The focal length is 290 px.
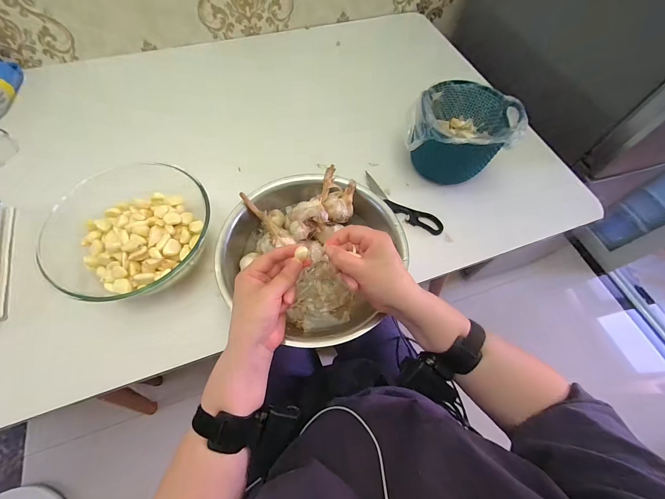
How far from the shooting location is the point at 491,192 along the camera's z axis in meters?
0.73

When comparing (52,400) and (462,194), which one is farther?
(462,194)

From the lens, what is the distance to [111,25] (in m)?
0.64

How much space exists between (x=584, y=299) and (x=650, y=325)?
9.52 inches

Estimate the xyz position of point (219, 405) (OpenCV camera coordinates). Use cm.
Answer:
(-11.7, 16.0, 29.4)

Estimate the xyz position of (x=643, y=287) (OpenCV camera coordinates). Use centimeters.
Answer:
(120.4, 14.8, 111.2)

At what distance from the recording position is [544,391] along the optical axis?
0.33m

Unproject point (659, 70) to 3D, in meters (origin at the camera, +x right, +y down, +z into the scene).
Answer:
(0.592, -0.324, 0.520)

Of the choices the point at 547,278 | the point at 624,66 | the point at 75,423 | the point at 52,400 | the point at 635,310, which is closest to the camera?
the point at 52,400

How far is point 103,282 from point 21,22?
0.64m

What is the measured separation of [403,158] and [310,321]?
0.37m

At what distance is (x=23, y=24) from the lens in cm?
59.2

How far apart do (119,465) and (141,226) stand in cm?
93.9

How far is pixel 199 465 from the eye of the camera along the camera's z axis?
0.951 ft

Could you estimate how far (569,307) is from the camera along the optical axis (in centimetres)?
132.7

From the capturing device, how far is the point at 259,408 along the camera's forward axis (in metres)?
0.32

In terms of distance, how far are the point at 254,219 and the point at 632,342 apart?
1478mm

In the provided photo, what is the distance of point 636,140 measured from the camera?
1.827 ft

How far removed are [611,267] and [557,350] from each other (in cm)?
50.4

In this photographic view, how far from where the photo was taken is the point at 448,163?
20.75 inches

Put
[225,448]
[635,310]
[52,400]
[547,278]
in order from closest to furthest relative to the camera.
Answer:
[225,448]
[52,400]
[635,310]
[547,278]

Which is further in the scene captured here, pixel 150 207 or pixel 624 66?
pixel 624 66

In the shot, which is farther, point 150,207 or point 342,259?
point 150,207
